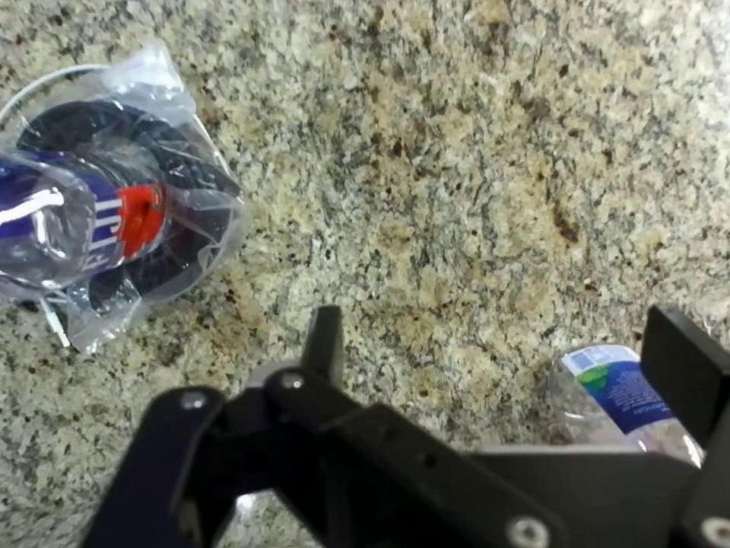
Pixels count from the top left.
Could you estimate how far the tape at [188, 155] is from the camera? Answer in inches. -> 13.8 in.
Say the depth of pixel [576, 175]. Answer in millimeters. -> 372 mm.
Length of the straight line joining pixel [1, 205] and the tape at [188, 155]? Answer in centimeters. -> 12.7 cm.
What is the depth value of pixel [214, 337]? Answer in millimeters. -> 398 mm.
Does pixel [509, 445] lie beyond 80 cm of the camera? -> No.
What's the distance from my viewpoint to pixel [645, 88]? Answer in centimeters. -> 36.0 cm.
